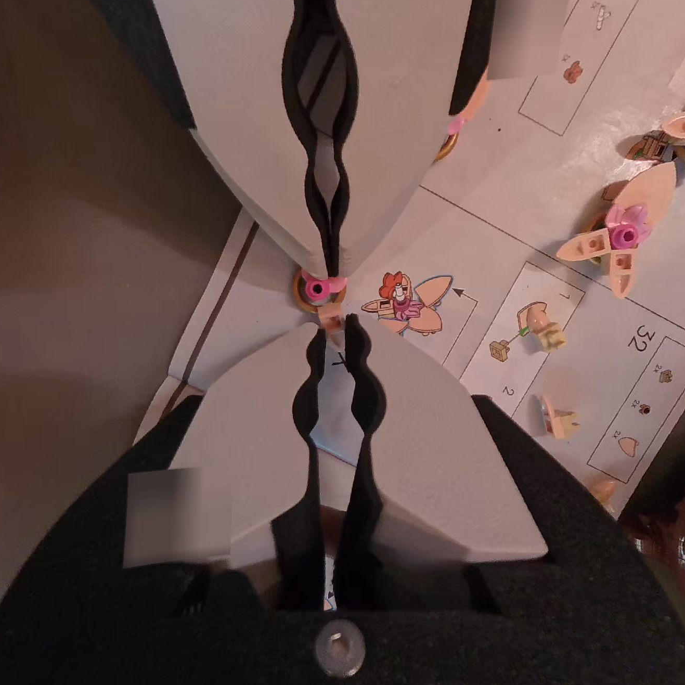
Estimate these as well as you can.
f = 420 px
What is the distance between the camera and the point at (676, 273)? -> roughly 5.9 in
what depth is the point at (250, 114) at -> roughly 3.7 in
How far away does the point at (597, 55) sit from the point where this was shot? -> roughly 5.5 in
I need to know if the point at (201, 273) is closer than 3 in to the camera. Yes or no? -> no
